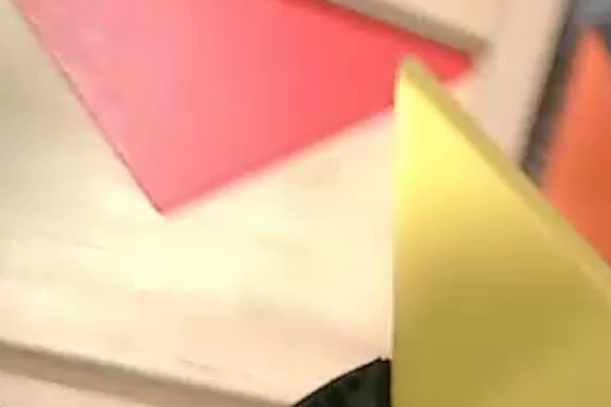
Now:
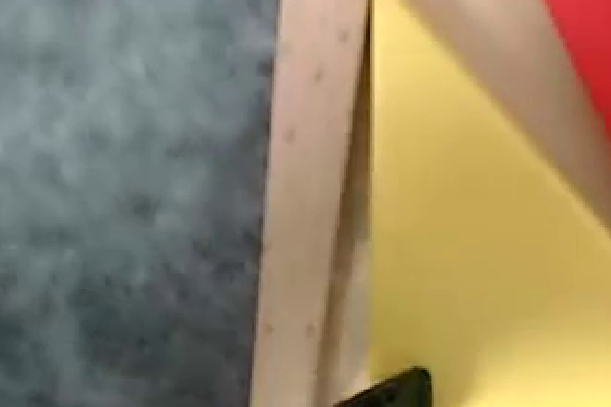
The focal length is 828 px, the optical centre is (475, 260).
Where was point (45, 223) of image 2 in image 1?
out of view
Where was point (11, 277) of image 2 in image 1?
out of view
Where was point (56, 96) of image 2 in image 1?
out of view
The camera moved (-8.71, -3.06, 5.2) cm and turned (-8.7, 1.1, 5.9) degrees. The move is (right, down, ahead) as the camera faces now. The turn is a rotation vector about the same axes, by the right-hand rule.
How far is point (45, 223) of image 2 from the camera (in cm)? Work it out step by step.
Match in image 1: out of view, so can't triangulate
Depth by eye: about 11.7 cm
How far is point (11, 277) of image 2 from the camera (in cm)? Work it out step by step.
Match in image 1: out of view, so can't triangulate
Depth by eye: about 12.1 cm
